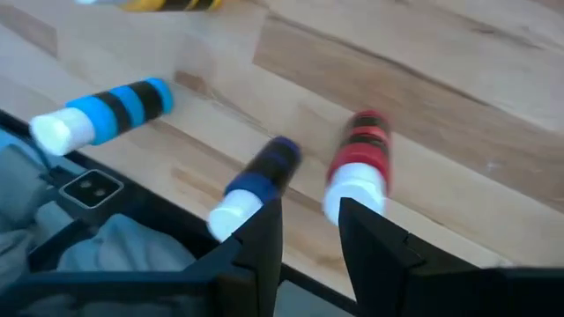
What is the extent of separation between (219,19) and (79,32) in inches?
5.72

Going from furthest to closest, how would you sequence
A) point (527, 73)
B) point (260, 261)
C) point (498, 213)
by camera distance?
point (498, 213)
point (527, 73)
point (260, 261)

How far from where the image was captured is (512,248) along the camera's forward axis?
8.67 inches

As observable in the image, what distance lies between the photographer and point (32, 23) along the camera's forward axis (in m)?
0.266

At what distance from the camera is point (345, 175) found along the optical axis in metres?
0.135

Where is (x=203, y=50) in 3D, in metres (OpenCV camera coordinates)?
(-0.067, -0.088, 0.226)

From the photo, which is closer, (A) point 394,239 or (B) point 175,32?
(A) point 394,239

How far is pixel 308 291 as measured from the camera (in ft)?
1.034

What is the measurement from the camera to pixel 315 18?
19.0cm

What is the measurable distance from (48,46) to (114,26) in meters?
0.090

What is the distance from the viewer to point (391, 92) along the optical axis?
0.196m

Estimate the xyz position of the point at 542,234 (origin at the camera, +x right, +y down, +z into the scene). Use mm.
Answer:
(190, 55, 208)

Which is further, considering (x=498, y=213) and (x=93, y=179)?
(x=93, y=179)

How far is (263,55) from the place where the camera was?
0.213m

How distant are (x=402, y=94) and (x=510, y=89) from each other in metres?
0.063

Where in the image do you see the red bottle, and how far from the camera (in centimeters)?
(359, 167), 13.9 centimeters

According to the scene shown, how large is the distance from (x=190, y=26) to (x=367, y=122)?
0.154 metres

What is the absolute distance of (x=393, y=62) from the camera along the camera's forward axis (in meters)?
0.187
